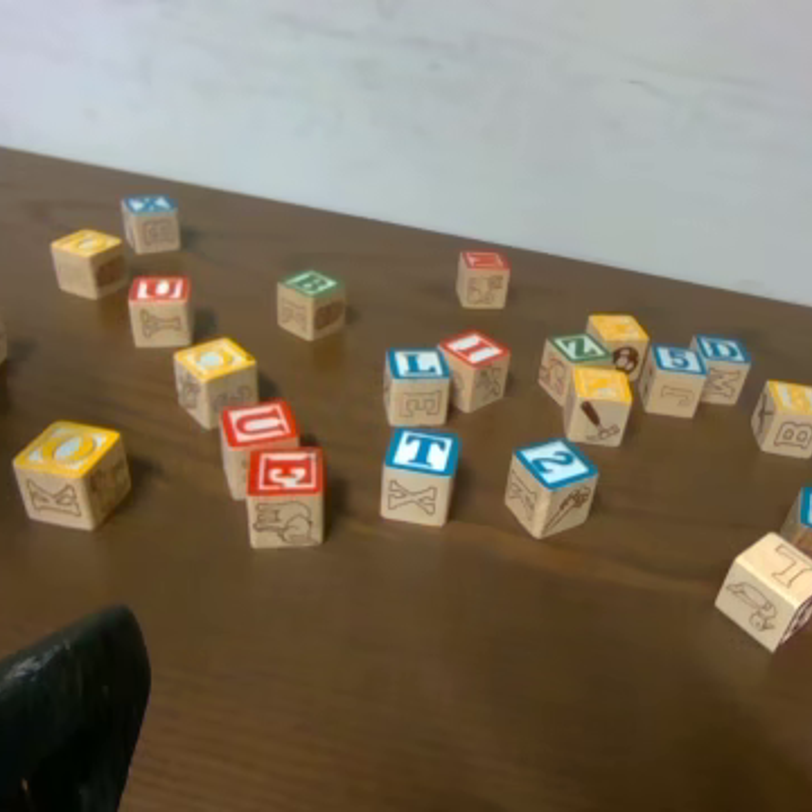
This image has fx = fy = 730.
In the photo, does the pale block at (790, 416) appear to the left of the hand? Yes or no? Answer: No
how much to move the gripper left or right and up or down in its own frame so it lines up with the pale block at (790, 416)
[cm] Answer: Right: 15.4 cm, down: 10.2 cm
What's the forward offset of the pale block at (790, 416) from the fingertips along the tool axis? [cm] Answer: Around 29.1 cm
